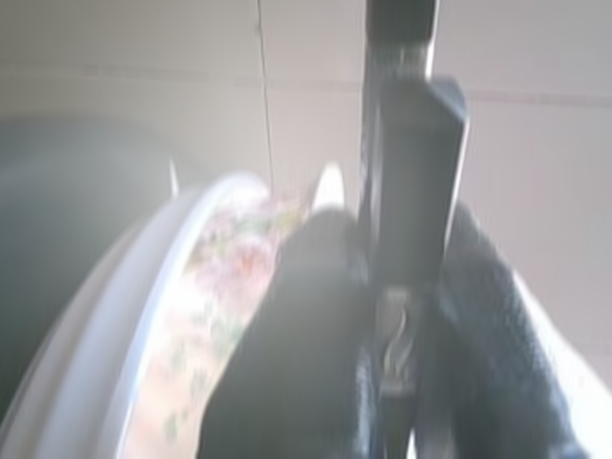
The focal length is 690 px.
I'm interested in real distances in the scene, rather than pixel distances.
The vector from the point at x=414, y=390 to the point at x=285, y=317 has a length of 2 cm.
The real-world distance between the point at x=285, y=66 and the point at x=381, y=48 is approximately 29 cm.
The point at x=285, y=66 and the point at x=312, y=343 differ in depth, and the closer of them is the point at x=312, y=343.
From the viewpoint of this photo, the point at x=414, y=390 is 8 cm away.
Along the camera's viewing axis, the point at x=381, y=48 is 8 cm out.
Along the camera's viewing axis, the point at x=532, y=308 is 7 cm out.
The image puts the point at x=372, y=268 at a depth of 8 cm.
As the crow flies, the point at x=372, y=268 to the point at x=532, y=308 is 2 cm.
